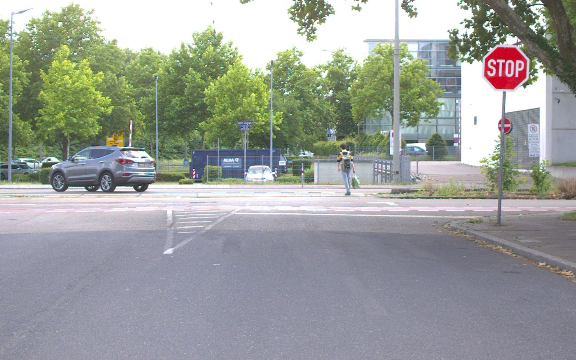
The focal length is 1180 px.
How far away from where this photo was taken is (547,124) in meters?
61.3

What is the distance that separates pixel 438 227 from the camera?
79.2ft

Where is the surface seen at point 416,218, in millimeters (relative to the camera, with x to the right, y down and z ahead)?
(2909, 860, 26571)

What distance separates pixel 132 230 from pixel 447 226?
6658 mm

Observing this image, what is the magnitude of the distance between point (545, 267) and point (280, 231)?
20.2ft

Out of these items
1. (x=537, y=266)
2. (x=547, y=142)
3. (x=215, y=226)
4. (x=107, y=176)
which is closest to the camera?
(x=537, y=266)

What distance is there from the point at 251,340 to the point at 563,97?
177 ft

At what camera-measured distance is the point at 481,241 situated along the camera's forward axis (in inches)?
807

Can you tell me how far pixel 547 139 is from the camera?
61358 millimetres

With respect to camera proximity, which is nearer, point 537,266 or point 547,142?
point 537,266

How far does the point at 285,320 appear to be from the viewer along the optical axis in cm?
1041

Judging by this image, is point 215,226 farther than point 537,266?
Yes

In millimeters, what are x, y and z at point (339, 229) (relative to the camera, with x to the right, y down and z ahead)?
(968, 927, 22086)

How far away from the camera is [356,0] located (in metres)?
28.5

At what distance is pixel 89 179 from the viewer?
44295mm

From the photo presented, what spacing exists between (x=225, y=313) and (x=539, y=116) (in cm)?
5617

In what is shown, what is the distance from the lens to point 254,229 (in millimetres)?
21829

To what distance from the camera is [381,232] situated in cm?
2159

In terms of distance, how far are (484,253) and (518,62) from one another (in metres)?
5.82

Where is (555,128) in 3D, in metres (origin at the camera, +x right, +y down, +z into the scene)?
(13.88, -2.68, 61.09)

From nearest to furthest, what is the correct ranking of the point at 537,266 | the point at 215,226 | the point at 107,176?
the point at 537,266, the point at 215,226, the point at 107,176

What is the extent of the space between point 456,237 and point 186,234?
4.88 meters
